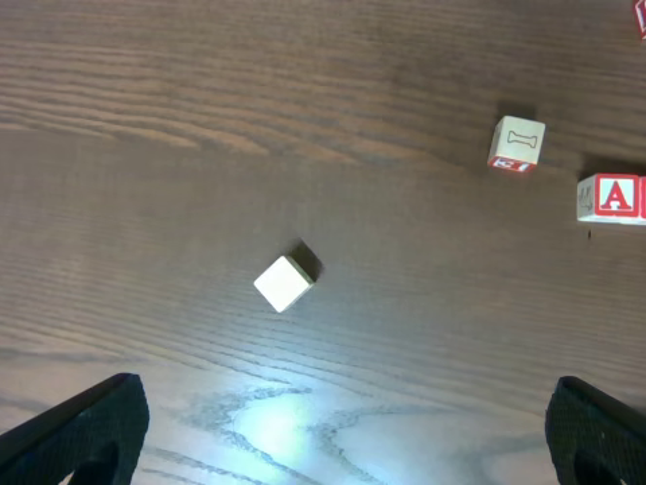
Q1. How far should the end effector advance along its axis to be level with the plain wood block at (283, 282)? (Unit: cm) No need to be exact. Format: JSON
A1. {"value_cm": 20}

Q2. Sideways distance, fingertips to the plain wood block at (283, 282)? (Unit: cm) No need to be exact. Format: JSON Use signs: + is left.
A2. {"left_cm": 4}

